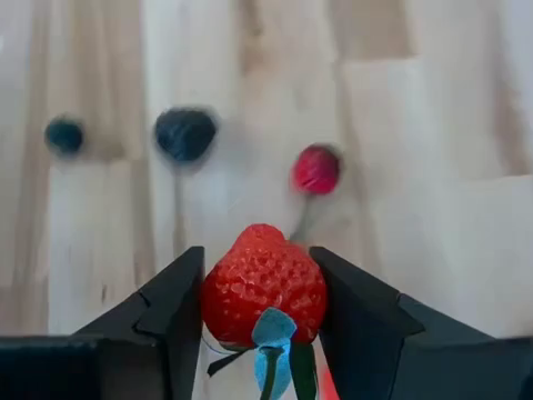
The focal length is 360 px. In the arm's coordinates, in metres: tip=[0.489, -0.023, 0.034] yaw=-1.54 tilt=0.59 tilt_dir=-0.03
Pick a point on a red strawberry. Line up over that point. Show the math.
Red strawberry: at (265, 276)
Going straight down, the gripper lands at: (263, 265)
Offset right in the picture ≈ -0.002 m
Offset up in the picture ≈ -0.004 m
Picture right, in the arm's axes = (cos(yaw), sin(yaw)) = (cos(-1.54), sin(-1.54)) = (0.031, -1.000)
Picture up, in the arm's axes = (-sin(yaw), cos(yaw)) = (1.000, 0.031)
Move = offset right × picture right + offset up × picture up = -0.002 × (0.031, -1.000) + (-0.004) × (1.000, 0.031) = (-0.004, 0.002) m
Goal = tip + move = (0.489, -0.023) + (-0.004, 0.002) = (0.485, -0.021) m
Distance to move = √((-0.004)² + 0.002²) = 0.004 m
Lined up to begin with (within 0.02 m)? 0.004 < 0.02, so yes
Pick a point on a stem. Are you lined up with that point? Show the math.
Stem: at (273, 351)
Going straight down, the gripper lands at: (263, 265)
Offset right in the picture ≈ -0.001 m
Offset up in the picture ≈ -0.021 m
Picture right, in the arm's axes = (cos(yaw), sin(yaw)) = (cos(-1.54), sin(-1.54)) = (0.031, -1.000)
Picture up, in the arm's axes = (-sin(yaw), cos(yaw)) = (1.000, 0.031)
Move = offset right × picture right + offset up × picture up = -0.001 × (0.031, -1.000) + (-0.021) × (1.000, 0.031) = (-0.021, 0.000) m
Goal = tip + move = (0.489, -0.023) + (-0.021, 0.000) = (0.468, -0.023) m
Distance to move = √((-0.021)² + 0.000²) = 0.021 m
Lined up (within 0.02 m)? 0.021 ≥ 0.02, so no
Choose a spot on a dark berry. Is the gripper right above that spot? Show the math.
Dark berry: at (184, 129)
Going straight down, the gripper lands at: (263, 265)
Offset right in the picture ≈ -0.026 m
Offset up in the picture ≈ 0.055 m
Picture right, in the arm's axes = (cos(yaw), sin(yaw)) = (cos(-1.54), sin(-1.54)) = (0.031, -1.000)
Picture up, in the arm's axes = (-sin(yaw), cos(yaw)) = (1.000, 0.031)
Move = offset right × picture right + offset up × picture up = -0.026 × (0.031, -1.000) + 0.055 × (1.000, 0.031) = (0.054, 0.028) m
Goal = tip + move = (0.489, -0.023) + (0.054, 0.028) = (0.543, 0.005) m
Distance to move = √(0.054² + 0.028²) = 0.061 m
Lined up (within 0.02 m)? 0.061 ≥ 0.02, so no
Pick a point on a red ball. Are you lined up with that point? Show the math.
Red ball: at (318, 166)
Going straight down, the gripper lands at: (263, 265)
Offset right in the picture ≈ 0.026 m
Offset up in the picture ≈ 0.041 m
Picture right, in the arm's axes = (cos(yaw), sin(yaw)) = (cos(-1.54), sin(-1.54)) = (0.031, -1.000)
Picture up, in the arm's axes = (-sin(yaw), cos(yaw)) = (1.000, 0.031)
Move = offset right × picture right + offset up × picture up = 0.026 × (0.031, -1.000) + 0.041 × (1.000, 0.031) = (0.042, -0.025) m
Goal = tip + move = (0.489, -0.023) + (0.042, -0.025) = (0.531, -0.048) m
Distance to move = √(0.042² + (-0.025)²) = 0.049 m
Lined up (within 0.02 m)? 0.049 ≥ 0.02, so no
